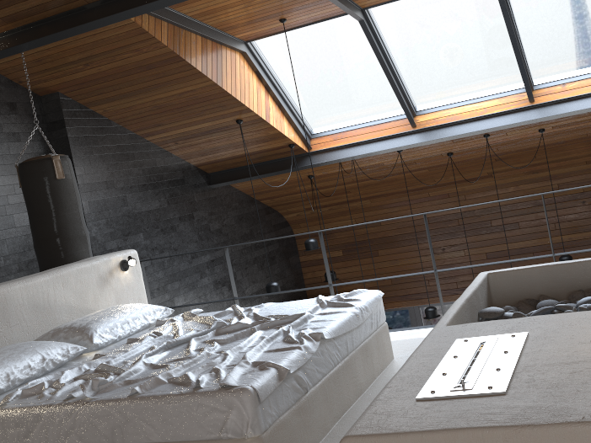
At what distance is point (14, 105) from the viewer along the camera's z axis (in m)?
6.89

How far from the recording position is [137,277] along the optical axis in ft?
18.3

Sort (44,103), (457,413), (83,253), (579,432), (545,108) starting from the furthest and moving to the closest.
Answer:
1. (545,108)
2. (44,103)
3. (83,253)
4. (457,413)
5. (579,432)

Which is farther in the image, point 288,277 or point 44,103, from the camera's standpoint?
point 288,277

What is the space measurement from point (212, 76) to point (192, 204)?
90.5 inches

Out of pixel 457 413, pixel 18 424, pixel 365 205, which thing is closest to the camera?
pixel 457 413

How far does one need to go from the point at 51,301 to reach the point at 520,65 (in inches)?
199

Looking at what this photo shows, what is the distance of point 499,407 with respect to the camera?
2258mm

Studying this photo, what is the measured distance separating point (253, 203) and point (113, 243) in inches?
124

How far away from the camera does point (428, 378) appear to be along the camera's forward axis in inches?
107

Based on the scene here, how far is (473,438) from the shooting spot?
84.2 inches

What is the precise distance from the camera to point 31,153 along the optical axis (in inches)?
275

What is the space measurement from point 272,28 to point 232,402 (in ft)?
17.0

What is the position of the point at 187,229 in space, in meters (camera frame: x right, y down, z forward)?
(-1.26, 0.09, 8.79)

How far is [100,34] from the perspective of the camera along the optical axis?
20.3 ft

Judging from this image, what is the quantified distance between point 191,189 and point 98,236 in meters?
1.87

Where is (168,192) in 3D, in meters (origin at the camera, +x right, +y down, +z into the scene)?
(-1.44, -0.33, 8.54)

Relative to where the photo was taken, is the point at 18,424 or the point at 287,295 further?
the point at 287,295

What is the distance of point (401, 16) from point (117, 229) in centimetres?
356

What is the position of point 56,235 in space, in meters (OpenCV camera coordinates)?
(-1.90, 0.11, 6.02)

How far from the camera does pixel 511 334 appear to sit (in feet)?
9.94

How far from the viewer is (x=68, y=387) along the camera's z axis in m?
3.53
